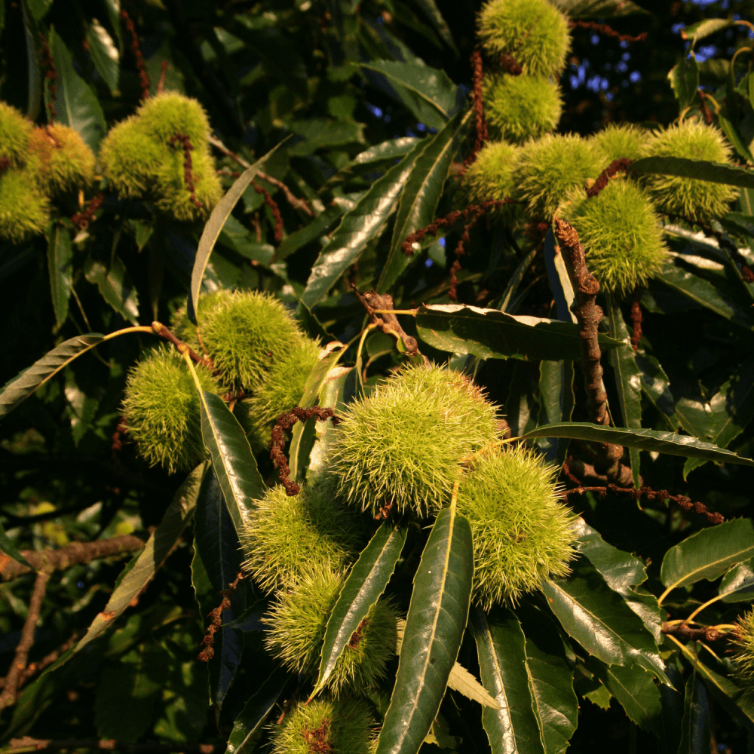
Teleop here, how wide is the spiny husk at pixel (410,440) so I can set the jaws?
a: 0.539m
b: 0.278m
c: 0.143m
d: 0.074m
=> d
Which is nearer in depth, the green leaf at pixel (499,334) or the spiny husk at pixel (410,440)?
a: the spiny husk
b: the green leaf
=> a
